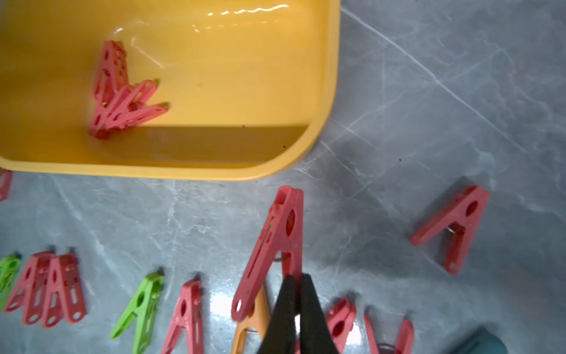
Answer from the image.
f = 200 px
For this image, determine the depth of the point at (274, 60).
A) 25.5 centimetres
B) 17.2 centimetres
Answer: B
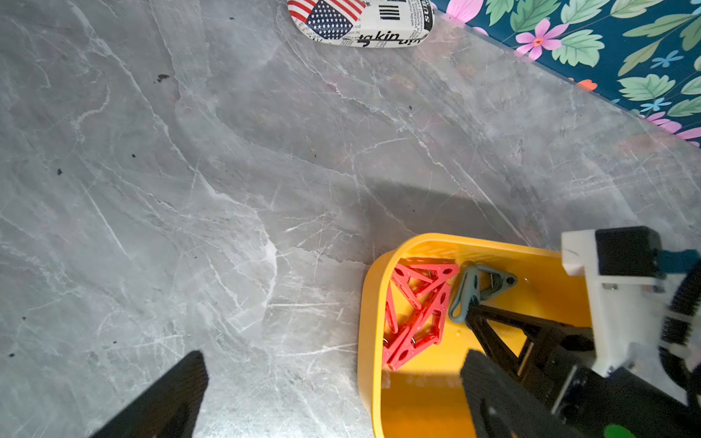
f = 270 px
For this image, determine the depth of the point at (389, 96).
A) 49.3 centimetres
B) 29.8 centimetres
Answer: B
